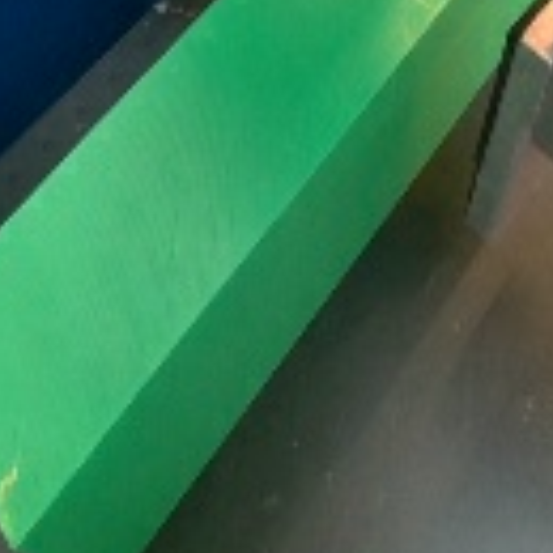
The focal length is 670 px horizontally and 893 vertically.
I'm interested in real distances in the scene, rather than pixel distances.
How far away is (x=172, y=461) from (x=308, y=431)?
0.092 ft

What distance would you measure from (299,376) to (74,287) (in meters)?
0.050

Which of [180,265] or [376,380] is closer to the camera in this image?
[180,265]

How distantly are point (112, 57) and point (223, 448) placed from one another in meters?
0.091

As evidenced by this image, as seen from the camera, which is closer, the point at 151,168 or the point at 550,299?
the point at 151,168

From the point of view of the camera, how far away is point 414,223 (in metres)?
0.151

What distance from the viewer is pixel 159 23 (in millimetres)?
185

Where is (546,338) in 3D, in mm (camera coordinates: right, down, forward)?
(56, 10, 137)

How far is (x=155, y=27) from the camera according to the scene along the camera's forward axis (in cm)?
18.4

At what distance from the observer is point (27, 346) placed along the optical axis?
110mm

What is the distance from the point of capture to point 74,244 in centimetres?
11.6

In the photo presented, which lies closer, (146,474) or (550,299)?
(146,474)

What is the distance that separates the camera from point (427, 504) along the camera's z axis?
0.423 feet

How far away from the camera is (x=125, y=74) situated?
179mm

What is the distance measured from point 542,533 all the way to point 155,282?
78 millimetres

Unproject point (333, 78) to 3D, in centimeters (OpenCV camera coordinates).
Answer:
(1.1, -2.8, 12.2)

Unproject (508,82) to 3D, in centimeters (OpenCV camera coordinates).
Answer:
(4.1, -2.6, 11.4)

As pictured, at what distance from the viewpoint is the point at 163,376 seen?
4.27 inches

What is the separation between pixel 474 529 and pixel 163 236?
7.0cm

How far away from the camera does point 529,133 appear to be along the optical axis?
0.119 metres

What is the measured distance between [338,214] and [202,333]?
36 mm
